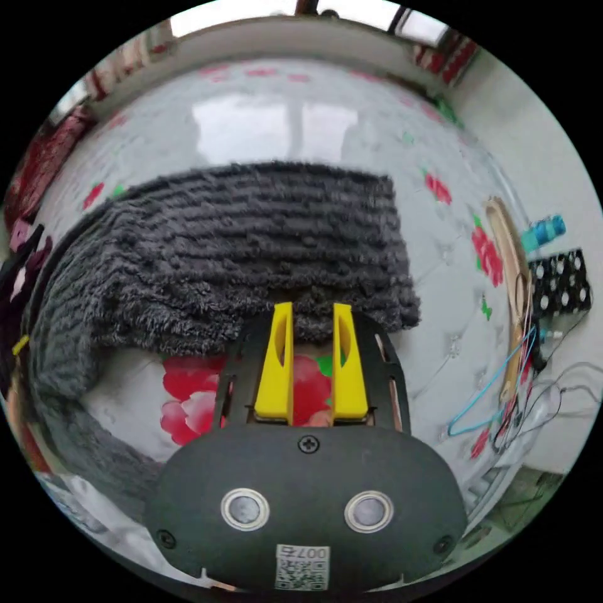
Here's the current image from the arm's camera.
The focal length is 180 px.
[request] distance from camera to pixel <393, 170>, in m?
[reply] 0.174 m.
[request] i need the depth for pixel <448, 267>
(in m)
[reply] 0.164 m.
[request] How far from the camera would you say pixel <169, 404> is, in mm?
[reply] 109 mm.
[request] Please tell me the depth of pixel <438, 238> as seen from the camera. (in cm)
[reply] 16.7 cm.
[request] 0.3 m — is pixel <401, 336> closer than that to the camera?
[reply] Yes.
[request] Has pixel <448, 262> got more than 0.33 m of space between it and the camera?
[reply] No.
